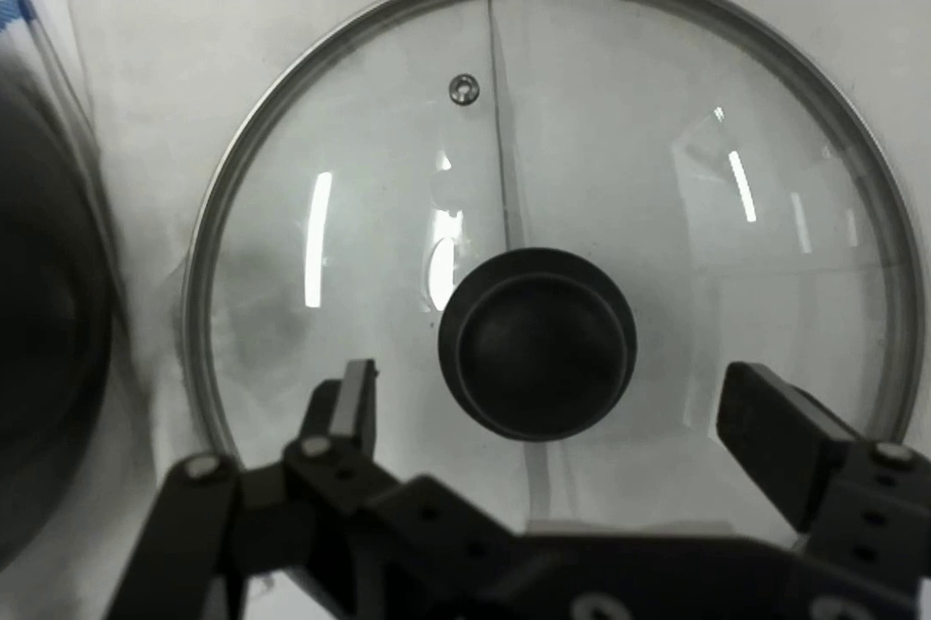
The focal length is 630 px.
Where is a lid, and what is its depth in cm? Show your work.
Location: (553, 205)
Endpoints: (192, 247), (918, 278)
Apparent span = sqrt((918 - 192)^2 + (278 - 247)^2) = 727 px
Actual span ≈ 24.9 cm
Distance from the camera = focal length * actual span / apparent span = 630 * 24.9 / 727 = 21.6 cm
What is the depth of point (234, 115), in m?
0.23
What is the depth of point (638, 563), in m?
0.09
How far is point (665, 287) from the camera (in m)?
0.22
